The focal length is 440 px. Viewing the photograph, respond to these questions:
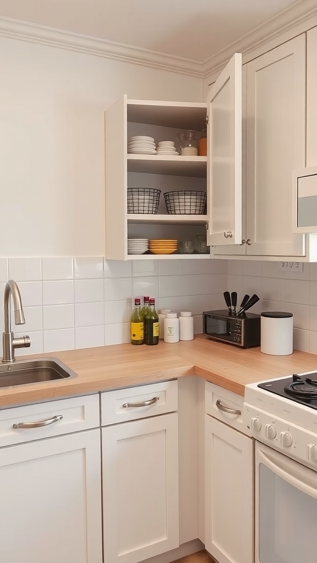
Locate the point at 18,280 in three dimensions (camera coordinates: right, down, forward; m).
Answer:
(-0.65, 0.00, 2.07)

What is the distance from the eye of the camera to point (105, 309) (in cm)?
229

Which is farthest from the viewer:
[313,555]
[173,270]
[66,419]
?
[173,270]

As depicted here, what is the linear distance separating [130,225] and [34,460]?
1.25 metres

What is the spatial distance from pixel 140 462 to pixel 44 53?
6.23 ft

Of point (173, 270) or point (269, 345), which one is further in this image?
point (173, 270)

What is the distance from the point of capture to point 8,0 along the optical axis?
5.88ft

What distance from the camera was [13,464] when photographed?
1536 millimetres

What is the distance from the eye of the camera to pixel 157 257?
2.12 metres

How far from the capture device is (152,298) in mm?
2369

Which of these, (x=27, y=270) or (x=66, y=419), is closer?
(x=66, y=419)

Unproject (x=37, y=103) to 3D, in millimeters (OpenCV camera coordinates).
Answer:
(-574, -842, 2086)

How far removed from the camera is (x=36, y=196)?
2109 mm

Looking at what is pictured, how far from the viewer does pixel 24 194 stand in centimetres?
208

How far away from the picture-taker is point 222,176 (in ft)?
6.31

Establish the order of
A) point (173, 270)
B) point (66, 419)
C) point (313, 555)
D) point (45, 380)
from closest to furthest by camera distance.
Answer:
point (313, 555)
point (66, 419)
point (45, 380)
point (173, 270)

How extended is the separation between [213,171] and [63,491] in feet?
4.86

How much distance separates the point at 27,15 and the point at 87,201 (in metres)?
0.84

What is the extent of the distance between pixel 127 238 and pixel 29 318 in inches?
24.2

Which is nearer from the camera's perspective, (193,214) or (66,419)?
(66,419)

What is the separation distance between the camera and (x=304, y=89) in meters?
1.73

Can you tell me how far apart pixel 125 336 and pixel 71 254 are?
1.72 ft

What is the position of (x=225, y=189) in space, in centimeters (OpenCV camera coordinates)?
(29, -39, 188)
